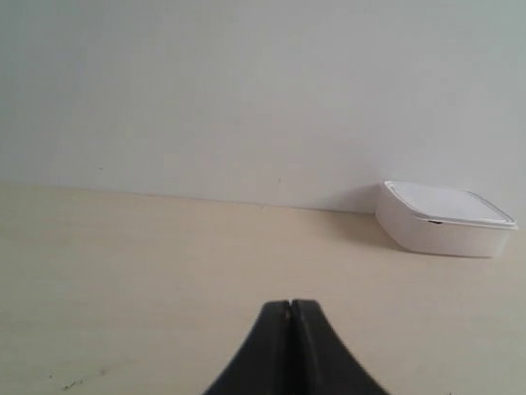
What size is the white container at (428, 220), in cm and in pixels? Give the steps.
Actual size: about 19.3 cm
Opposite edges: (377, 212), (509, 231)
Size in the image = sqrt((509 - 377)^2 + (231 - 212)^2) = 133 px
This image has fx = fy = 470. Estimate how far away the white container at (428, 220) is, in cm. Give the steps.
Depth = focal length * actual size / size in the image = 470 * 19.3 / 133 = 68.2 cm
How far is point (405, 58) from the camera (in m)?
0.676
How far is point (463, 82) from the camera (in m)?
0.713
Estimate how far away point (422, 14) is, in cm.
65.2
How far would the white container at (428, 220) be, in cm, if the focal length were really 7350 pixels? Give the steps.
Depth = focal length * actual size / size in the image = 7350 * 19.3 / 133 = 1066.6 cm
